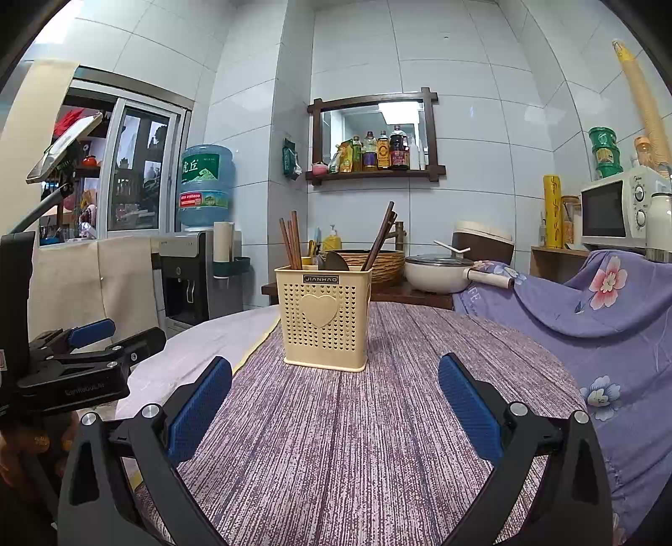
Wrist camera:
<question>What depth would a depth sensor at the camera report for pixel x=492, y=216?
A) 34 cm
B) 18 cm
C) 62 cm
D) 113 cm</question>
<answer>D</answer>
<question>Between pixel x=228, y=178 and the caddy seen at x=324, y=317, what's the distance?
A) 102 cm
B) 57 cm</question>
<answer>A</answer>
<question>Is pixel x=345, y=177 or the caddy seen at x=324, y=317 the nearer one?
A) the caddy seen at x=324, y=317
B) pixel x=345, y=177</question>
<answer>A</answer>
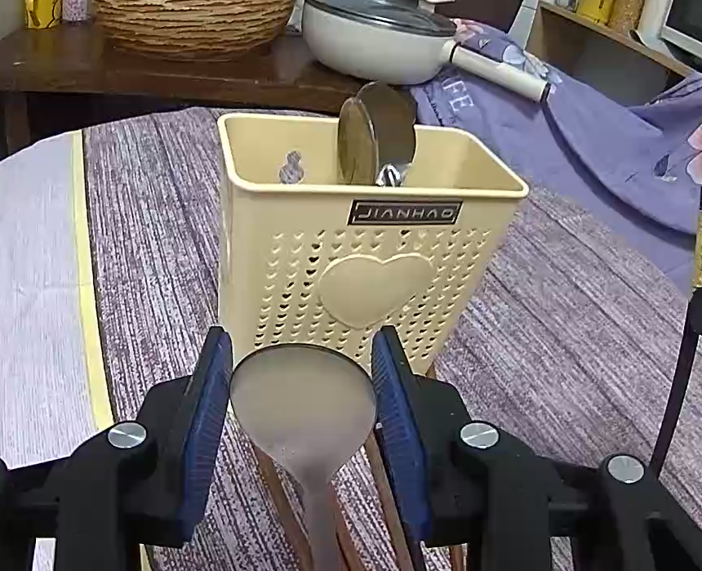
<question>What depth would a depth sensor at the camera report for pixel x=314, y=247?
A) 5 cm
B) 10 cm
C) 21 cm</question>
<answer>C</answer>
<question>Between the grey metal spoon seen at x=305, y=403 and the white pan seen at x=374, y=30, what's the distance?
A) 151 cm
B) 314 cm
C) 73 cm
D) 653 cm</question>
<answer>C</answer>
<question>Is pixel x=417, y=246 or the white pan seen at x=374, y=30 the nearer one?
A) pixel x=417, y=246
B) the white pan seen at x=374, y=30</question>
<answer>A</answer>
